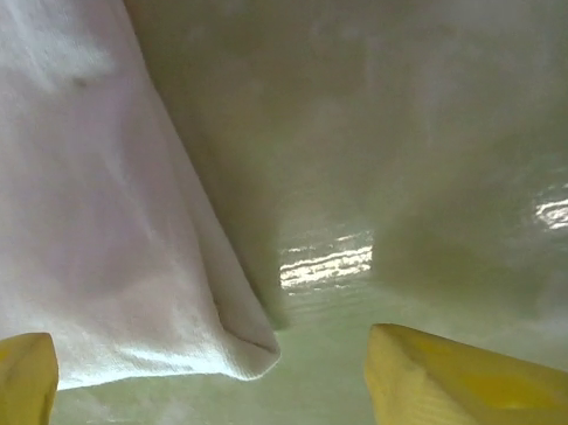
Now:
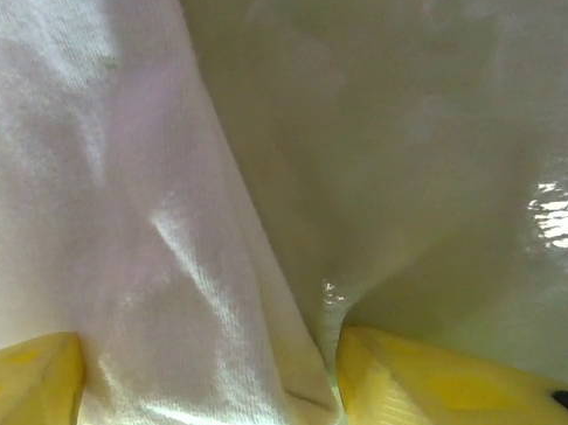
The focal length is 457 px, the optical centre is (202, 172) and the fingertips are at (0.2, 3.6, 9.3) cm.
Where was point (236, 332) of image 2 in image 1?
[182, 279]
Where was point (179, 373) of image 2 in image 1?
[142, 318]
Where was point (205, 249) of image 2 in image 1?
[155, 217]
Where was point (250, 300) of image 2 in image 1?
[192, 254]
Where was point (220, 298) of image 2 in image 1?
[168, 253]
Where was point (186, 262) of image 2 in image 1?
[142, 228]
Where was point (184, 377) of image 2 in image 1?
[146, 321]
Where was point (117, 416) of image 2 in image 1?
[97, 360]
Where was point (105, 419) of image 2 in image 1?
[88, 365]
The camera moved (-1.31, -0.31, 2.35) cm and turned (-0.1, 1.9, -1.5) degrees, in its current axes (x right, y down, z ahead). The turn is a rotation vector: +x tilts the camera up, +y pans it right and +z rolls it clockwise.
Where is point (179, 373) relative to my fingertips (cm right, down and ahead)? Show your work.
Match in image 1: (142, 318)
Lens distortion: small
Corrected for the turn = (142, 318) rotated by (0.1, -1.9, 1.5) degrees = (123, 316)
Disparity in y = 316 - 373 = -57 px
Pixels from centre = 316 - 172 = 144 px
Depth = (focal length · move down - pixels from centre · move ahead) / disparity = (457 · (-0.31) - 144 · 2.35) / (-57) = (-141.67 - 338.4) / (-57) = -480.07 / (-57) = 8.4 cm
Right of the camera = (x - centre x) · depth / focal length = (179 - 202) · 8.4 / 457 = -0.4 cm
Down from the camera = (y - centre y) · depth / focal length = (373 - 172) · 8.4 / 457 = 3.7 cm
From the fingertips = (right, down, depth) - fingertips = (-0.4, 3.7, 8.4) - (0.2, 3.6, 9.3) = (-0.6, 0.1, -0.9) cm
Between the fingers? yes
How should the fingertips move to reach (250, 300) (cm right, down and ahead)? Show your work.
Match in image 1: (192, 254)
Lens distortion: small
Corrected for the turn = (192, 254) rotated by (0.1, -1.9, 1.5) degrees = (175, 253)
Disparity in x = 175 - 250 = -75 px
Pixels from centre = 175 - 202 = -27 px
Depth = (focal length · move right - pixels from centre · move ahead) / disparity = (457 · (-1.31) - (-27) · 2.35) / (-75) = (-598.67 - (-63.45)) / (-75) = -535.22 / (-75) = 7.1 cm
Right of the camera = (x - centre x) · depth / focal length = (250 - 202) · 7.1 / 457 = 0.7 cm
Down from the camera = (y - centre y) · depth / focal length = (300 - 172) · 7.1 / 457 = 2.0 cm
From the fingertips = (right, down, depth) - fingertips = (0.7, 2.0, 7.1) - (0.2, 3.6, 9.3) = (0.5, -1.6, -2.2) cm
Between the fingers? no
